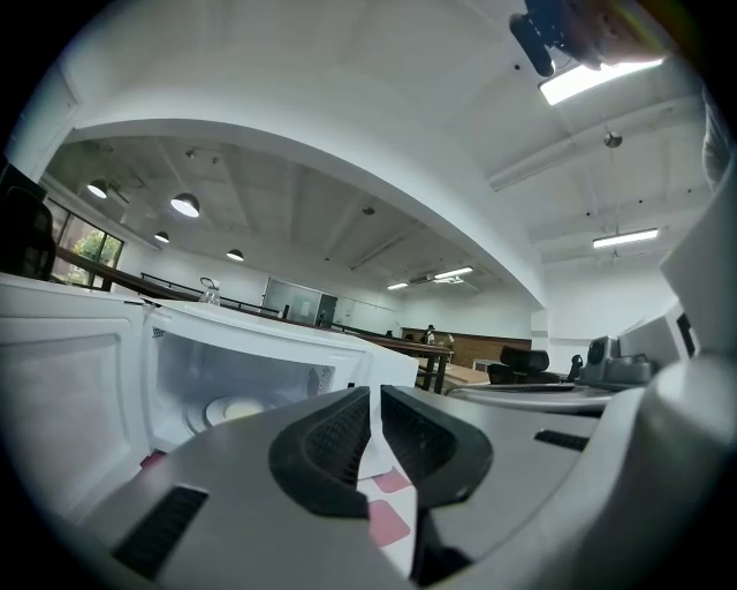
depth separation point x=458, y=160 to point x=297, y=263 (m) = 3.73
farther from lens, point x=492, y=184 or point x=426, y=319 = point x=426, y=319
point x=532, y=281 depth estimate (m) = 2.52
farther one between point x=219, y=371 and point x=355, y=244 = point x=355, y=244
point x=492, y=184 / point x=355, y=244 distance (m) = 3.77
